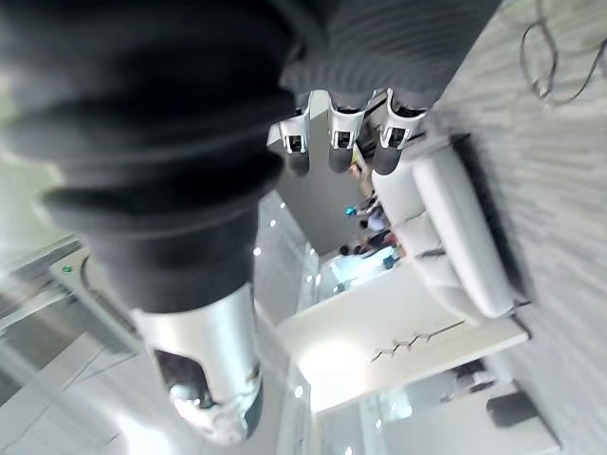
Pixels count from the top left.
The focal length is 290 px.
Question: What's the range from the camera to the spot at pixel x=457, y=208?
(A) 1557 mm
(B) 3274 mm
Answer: (A) 1557 mm

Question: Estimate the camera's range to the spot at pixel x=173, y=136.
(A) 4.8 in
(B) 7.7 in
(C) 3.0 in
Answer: (A) 4.8 in

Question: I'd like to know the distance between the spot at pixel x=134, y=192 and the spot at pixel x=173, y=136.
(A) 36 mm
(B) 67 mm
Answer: (A) 36 mm

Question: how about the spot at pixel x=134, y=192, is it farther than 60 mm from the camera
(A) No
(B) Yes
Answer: (B) Yes

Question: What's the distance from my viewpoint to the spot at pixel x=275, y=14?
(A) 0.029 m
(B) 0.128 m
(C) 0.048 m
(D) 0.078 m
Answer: (B) 0.128 m

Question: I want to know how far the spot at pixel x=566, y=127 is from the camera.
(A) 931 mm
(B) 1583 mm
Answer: (A) 931 mm

